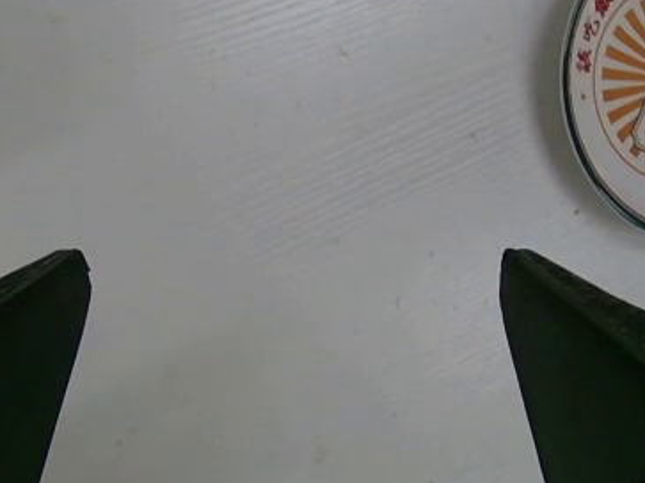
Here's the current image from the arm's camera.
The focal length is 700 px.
Q1. Which is nearer to the camera, would you say: point (141,95) or point (468,341)?
A1. Point (141,95)

Q2. Camera distance of point (175,345), in m? A rough figure will do.
A2. Approximately 0.33 meters

Q3. Report the depth value at point (391,93). (Unit: m) A rough figure will do.
A3. Approximately 0.34 meters

Q4. Less than 0.6 meters between the lens and point (180,235)?
A4. Yes

